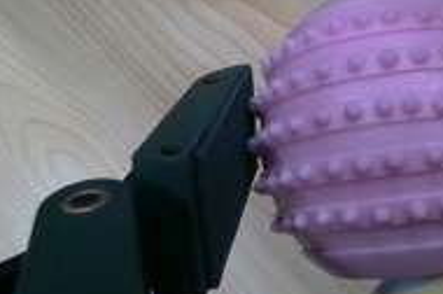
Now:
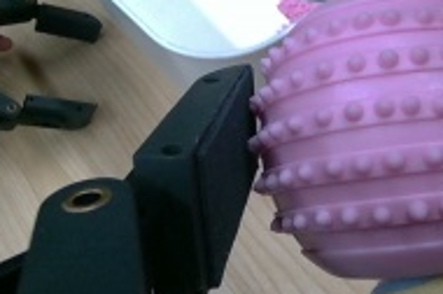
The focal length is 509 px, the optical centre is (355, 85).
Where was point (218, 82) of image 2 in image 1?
on the gripper
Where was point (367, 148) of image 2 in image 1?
moved
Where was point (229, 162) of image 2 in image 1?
on the gripper
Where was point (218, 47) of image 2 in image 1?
out of view
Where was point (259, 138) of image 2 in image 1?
on the gripper
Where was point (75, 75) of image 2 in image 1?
out of view
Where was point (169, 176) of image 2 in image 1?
on the gripper
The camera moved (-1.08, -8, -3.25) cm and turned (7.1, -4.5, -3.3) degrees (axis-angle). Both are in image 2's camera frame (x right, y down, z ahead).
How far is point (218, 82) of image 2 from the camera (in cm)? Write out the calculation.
Match in image 1: it moves with the camera, so can't triangulate
Depth ≈ 9.4 cm
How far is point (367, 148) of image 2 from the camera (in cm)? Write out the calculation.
Match in image 1: it moved, so can't triangulate
Depth ≈ 7.5 cm
